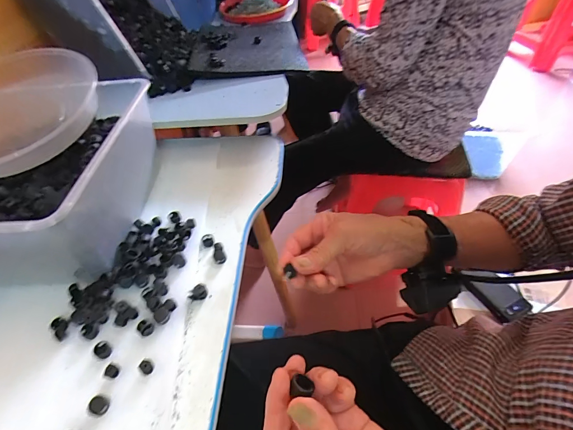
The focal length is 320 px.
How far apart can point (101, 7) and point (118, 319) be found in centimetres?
53.4

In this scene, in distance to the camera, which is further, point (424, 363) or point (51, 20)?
point (51, 20)

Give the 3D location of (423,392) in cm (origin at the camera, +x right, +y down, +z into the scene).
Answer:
(15.6, 20.3, 37.4)

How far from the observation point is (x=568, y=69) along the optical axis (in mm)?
1893

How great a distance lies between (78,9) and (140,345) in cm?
61.1

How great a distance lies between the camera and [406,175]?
0.767m

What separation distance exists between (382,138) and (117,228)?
55.1cm

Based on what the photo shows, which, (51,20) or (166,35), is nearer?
(51,20)

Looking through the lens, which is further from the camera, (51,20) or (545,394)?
(51,20)

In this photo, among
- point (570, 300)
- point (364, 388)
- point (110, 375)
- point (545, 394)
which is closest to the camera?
point (545, 394)

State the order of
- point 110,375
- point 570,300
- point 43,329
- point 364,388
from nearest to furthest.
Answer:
point 110,375, point 43,329, point 364,388, point 570,300

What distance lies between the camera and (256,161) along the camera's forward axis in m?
0.572

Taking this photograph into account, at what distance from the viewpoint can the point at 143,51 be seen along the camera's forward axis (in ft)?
2.076

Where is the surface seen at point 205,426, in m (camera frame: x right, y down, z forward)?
(-0.077, 0.200, 0.302)

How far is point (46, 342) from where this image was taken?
34.7 cm

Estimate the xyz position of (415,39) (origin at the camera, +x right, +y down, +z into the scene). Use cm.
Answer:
(23.4, -31.9, 57.8)

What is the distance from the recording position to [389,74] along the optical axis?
61.4 centimetres

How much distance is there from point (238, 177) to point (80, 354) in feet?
1.124

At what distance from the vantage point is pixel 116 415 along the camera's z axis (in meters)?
0.298

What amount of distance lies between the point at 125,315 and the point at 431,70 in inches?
25.49

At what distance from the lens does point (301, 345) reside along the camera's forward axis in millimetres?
475

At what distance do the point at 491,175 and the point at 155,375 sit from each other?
1477 millimetres

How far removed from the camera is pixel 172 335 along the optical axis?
0.350 m
